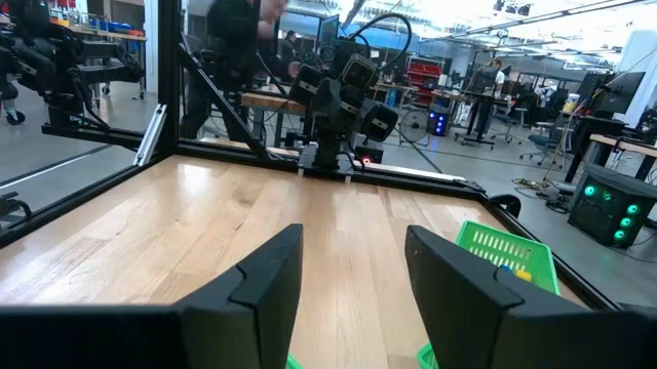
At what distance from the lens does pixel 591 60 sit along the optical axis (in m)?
4.564

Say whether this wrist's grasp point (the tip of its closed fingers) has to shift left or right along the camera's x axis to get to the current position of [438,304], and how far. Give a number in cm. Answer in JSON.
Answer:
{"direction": "right", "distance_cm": 1.7}

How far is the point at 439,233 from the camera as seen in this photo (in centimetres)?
57.5

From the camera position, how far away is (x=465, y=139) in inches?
201.20

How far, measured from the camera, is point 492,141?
16.562ft

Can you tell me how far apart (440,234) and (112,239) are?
0.489 m

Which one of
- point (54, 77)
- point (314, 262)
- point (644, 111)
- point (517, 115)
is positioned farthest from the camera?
point (517, 115)

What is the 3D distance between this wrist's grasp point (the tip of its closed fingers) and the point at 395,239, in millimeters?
437

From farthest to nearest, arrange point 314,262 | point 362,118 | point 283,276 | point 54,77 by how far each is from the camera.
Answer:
point 54,77, point 362,118, point 314,262, point 283,276

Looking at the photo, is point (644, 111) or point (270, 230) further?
point (644, 111)

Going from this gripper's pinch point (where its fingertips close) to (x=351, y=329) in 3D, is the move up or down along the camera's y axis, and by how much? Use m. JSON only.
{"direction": "down", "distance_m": 0.126}

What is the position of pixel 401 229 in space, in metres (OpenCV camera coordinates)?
(0.128, 0.077, 0.569)

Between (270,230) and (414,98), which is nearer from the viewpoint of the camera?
(270,230)

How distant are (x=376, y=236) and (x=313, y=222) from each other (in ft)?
0.335

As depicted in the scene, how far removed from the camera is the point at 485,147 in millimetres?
5157

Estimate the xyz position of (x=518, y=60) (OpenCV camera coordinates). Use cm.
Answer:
(280.5, -180.3, 482.6)

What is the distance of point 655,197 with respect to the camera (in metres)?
2.690

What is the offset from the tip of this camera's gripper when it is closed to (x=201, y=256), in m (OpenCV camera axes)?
(-0.163, 0.070, 0.295)

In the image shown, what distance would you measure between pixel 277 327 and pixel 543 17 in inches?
229.10

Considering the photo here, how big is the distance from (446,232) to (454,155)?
4.102m

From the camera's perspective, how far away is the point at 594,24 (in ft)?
14.314

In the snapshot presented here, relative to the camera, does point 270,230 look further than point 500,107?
No

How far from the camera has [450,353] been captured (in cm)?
7.8

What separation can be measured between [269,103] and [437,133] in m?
3.746

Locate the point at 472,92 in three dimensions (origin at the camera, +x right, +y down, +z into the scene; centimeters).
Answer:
(212.4, -133.5, 483.3)

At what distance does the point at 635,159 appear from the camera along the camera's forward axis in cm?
365.4

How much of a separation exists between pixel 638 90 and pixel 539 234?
5.054 feet
